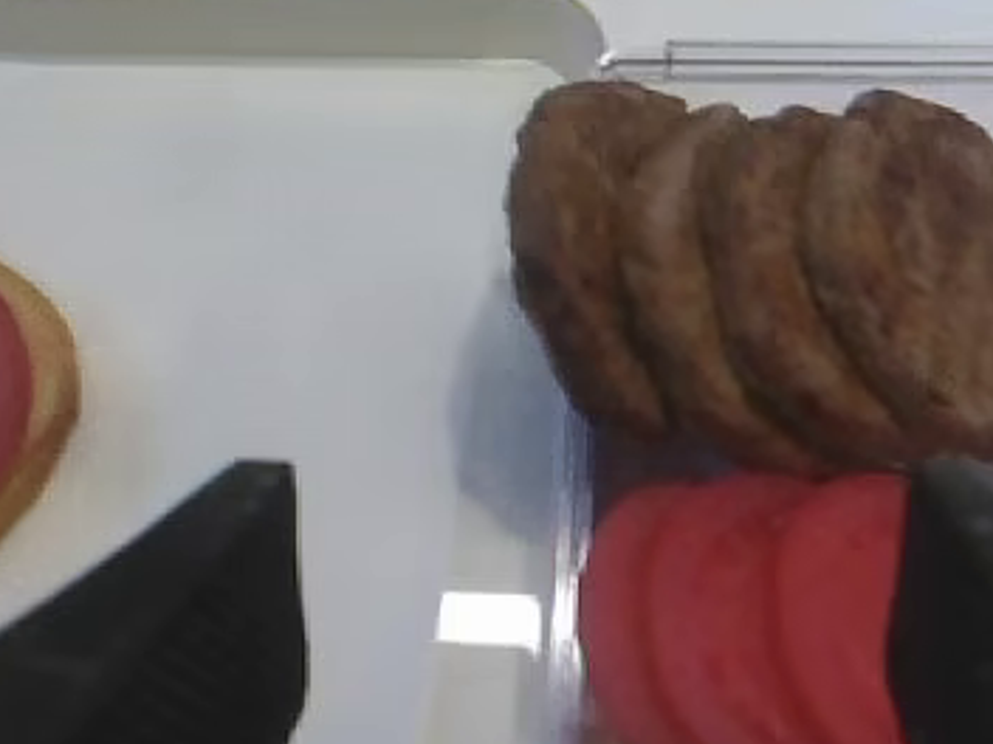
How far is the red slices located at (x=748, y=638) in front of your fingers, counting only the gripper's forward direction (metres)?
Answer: 0.137 metres.
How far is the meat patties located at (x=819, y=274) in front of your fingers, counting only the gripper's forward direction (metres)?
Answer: 0.186 metres.
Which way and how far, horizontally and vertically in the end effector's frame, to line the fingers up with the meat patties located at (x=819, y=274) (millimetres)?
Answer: Right: 51 millimetres, down: 45 millimetres.
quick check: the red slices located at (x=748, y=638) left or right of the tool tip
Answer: Right.
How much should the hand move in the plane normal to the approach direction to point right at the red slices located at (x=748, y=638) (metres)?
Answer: Right: 0.032 metres, down: 0.108 metres.
